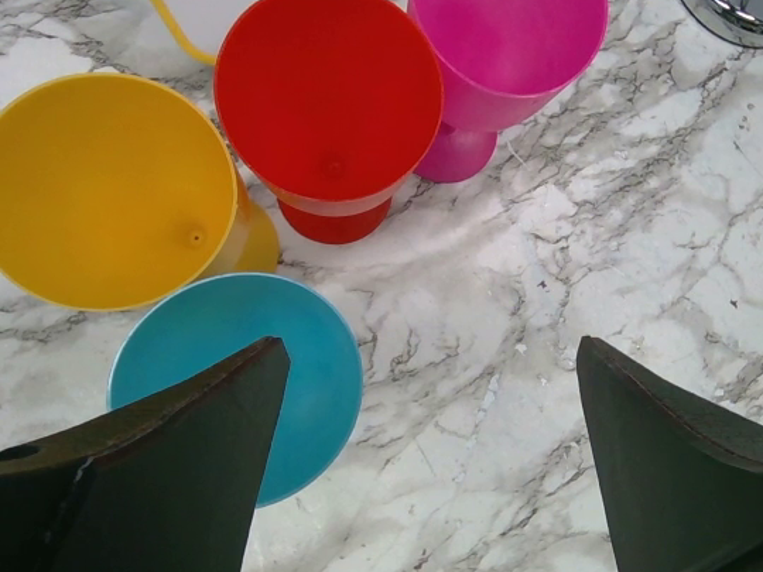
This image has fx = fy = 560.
[request] Camera's view: is leftward or rightward the way to push the cyan cup at <208, 321> so it ends up touching the red cup at <328, 82>?
[reply] rightward
[request] Moving the magenta cup at <510, 7> away from the photo's centre by pulling: which side is the puller on, right or left?
[reply] right
[request] With the origin at the yellow cup at <127, 205> and x increasing to the left in the image, is the magenta cup at <510, 7>'s x coordinate negative or positive?
[reply] negative
